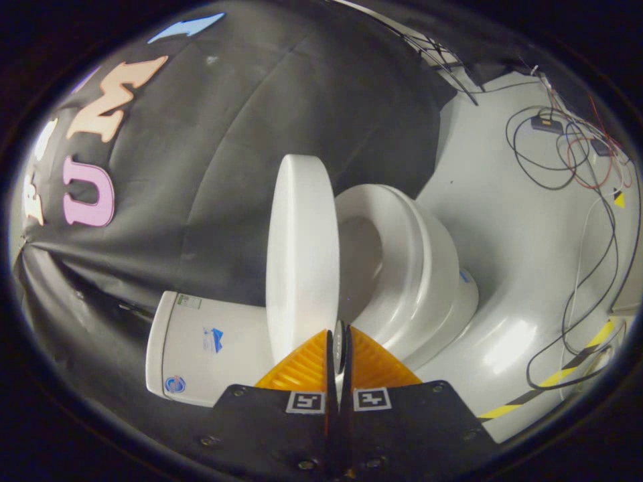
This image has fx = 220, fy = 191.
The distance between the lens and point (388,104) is 34 centimetres.
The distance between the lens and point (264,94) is 27 centimetres.
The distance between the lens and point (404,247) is 14 centimetres.
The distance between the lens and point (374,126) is 35 centimetres.
